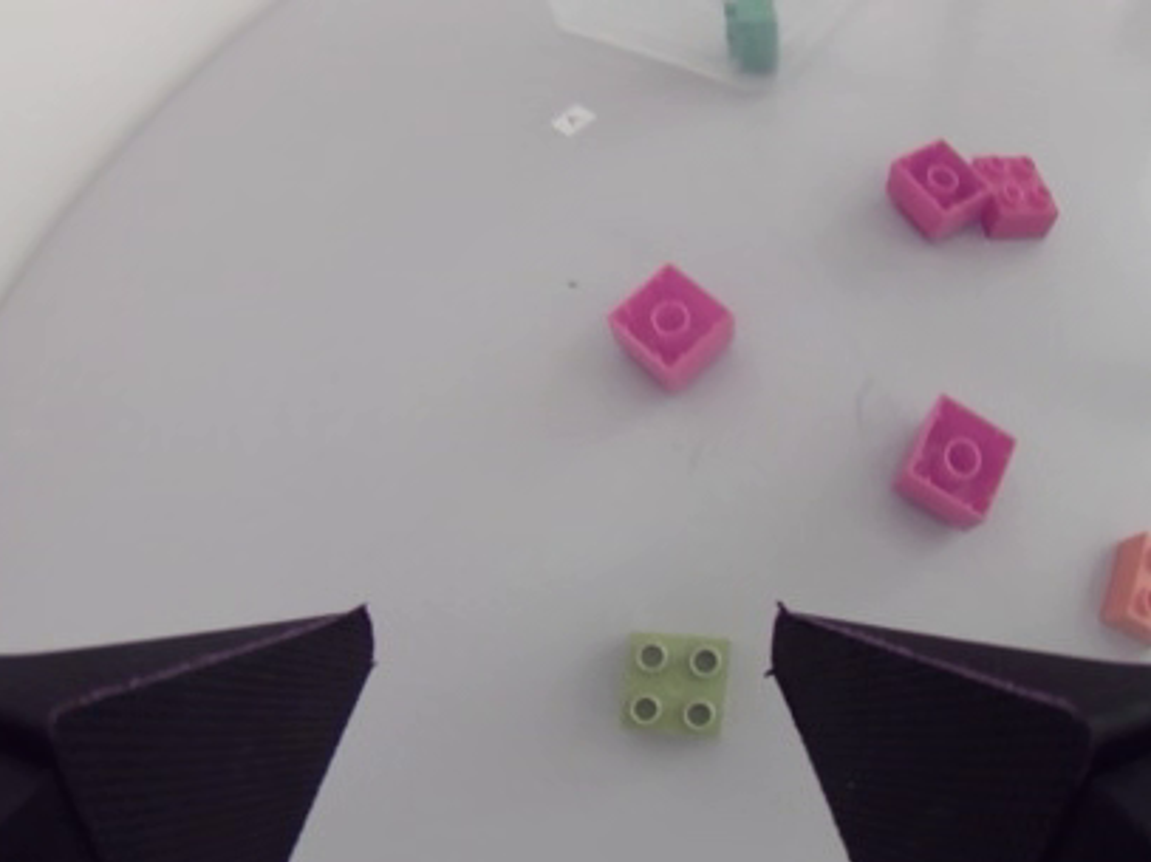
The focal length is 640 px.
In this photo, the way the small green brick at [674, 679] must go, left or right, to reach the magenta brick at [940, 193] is right.
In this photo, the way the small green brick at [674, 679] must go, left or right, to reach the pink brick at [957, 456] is right.
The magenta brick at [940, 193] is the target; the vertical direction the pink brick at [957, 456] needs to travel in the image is up.
